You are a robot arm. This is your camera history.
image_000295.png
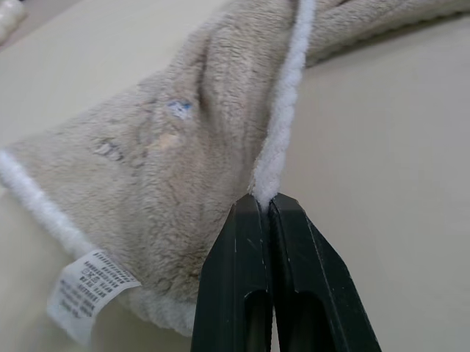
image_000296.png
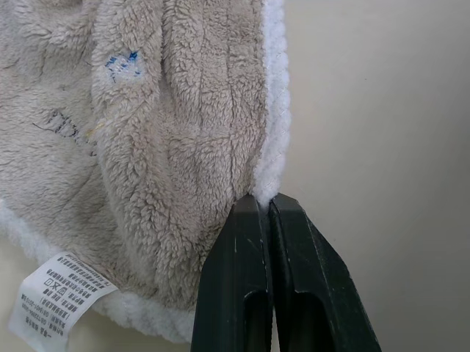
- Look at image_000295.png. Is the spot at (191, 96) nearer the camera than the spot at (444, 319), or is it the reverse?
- The spot at (444, 319)
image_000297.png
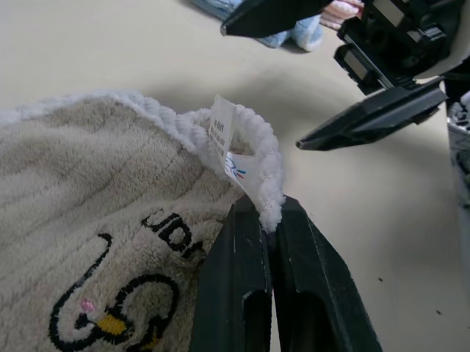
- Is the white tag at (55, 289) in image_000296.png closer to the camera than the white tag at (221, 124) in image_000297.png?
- Yes
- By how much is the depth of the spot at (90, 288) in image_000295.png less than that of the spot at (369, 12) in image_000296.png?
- 3.1 centimeters
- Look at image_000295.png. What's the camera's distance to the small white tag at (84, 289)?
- Roughly 9.2 centimeters
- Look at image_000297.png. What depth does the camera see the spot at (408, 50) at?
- Roughly 13.7 centimeters
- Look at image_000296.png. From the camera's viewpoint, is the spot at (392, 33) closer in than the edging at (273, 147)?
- No
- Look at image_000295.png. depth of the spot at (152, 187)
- Roughly 10.8 centimeters
